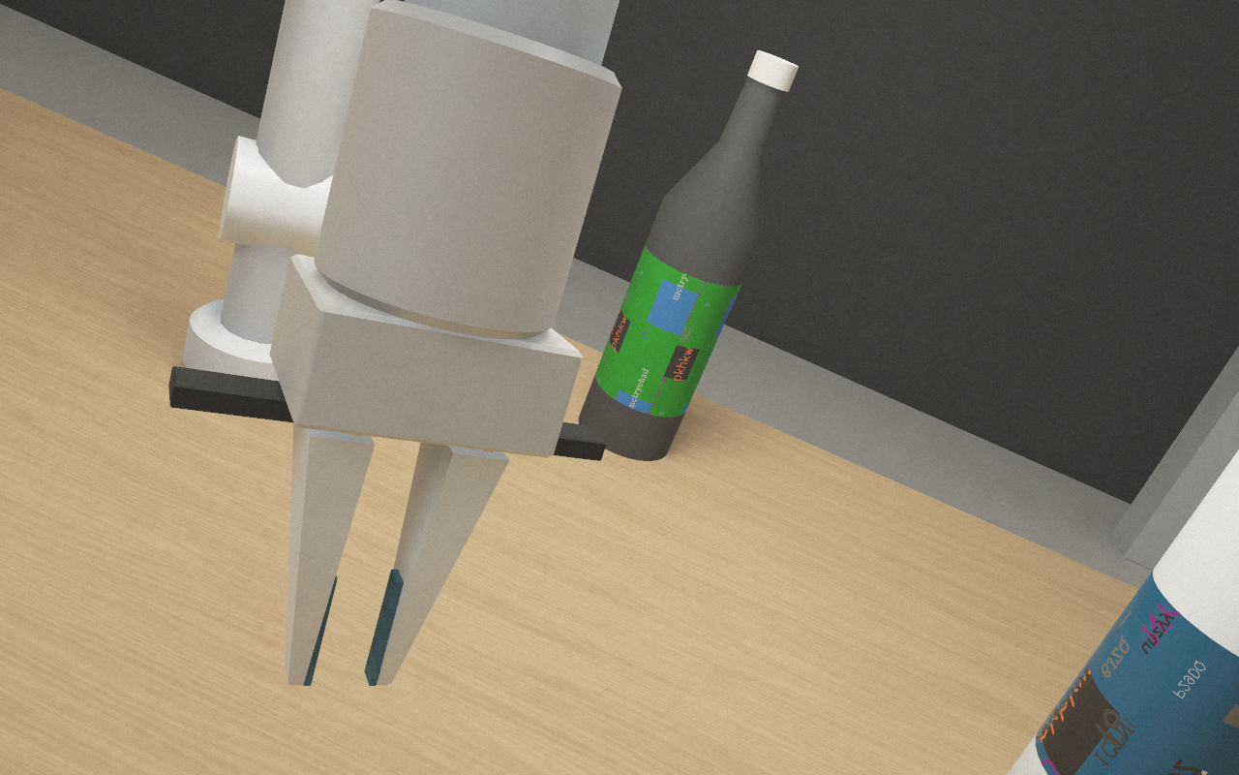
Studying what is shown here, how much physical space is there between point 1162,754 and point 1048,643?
261 millimetres

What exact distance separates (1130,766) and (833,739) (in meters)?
0.145

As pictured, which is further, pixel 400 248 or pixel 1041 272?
pixel 1041 272

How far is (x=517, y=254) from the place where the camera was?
0.750 ft

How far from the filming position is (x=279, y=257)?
605 mm

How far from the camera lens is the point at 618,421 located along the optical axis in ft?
2.413

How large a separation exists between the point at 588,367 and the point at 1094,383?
2702 mm

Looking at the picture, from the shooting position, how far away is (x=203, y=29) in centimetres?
348.3

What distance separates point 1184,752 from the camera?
0.463 metres

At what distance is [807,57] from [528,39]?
300.1cm

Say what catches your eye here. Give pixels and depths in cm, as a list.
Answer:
- bottle (687,279): 68.6 cm

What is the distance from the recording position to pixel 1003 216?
3011 millimetres

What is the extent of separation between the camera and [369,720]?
0.440m

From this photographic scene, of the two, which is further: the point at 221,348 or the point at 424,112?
the point at 221,348

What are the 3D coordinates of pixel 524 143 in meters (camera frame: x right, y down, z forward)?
(-0.021, -0.054, 0.219)

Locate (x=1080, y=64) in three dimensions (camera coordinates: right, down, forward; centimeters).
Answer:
(132.2, -92.5, 282.7)

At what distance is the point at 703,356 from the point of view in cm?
72.4

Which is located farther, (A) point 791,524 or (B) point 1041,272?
(B) point 1041,272
